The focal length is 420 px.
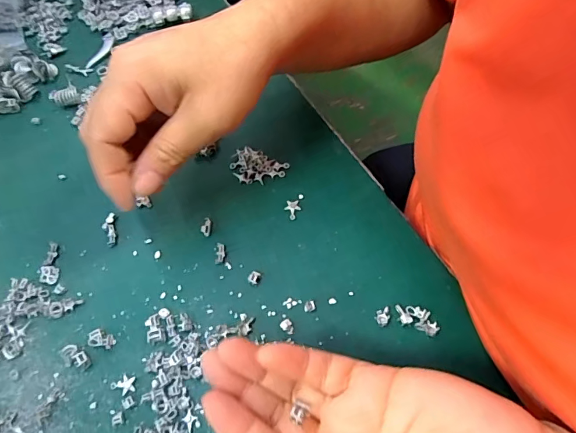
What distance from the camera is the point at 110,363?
23.8cm

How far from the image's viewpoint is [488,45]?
17.0cm

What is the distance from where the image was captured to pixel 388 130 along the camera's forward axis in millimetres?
1182

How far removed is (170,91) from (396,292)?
6.62 inches

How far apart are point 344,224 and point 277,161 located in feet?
0.219

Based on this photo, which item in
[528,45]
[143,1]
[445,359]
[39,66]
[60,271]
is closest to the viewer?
[528,45]

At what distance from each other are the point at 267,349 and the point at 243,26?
0.512 feet

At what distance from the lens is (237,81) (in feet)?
0.679

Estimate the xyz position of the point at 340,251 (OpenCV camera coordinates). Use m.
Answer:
(0.033, 0.022, 0.267)

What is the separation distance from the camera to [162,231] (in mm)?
277

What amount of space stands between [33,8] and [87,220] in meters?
0.248

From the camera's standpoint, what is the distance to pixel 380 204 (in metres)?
0.282

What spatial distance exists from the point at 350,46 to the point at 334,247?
0.133 meters

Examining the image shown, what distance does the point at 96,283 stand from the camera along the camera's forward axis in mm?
262

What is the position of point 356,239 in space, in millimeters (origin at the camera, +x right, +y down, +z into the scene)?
(43, 15, 270)

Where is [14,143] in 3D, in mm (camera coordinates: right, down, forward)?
(-212, -57, 320)

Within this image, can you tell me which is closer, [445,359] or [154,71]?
[154,71]

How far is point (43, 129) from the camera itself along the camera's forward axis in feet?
1.066

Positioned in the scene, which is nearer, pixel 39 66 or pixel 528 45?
pixel 528 45

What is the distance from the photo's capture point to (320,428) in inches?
7.59

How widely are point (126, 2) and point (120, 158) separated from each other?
9.48 inches

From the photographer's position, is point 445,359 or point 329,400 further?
point 445,359

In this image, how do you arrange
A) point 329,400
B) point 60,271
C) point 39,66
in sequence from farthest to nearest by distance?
point 39,66
point 60,271
point 329,400
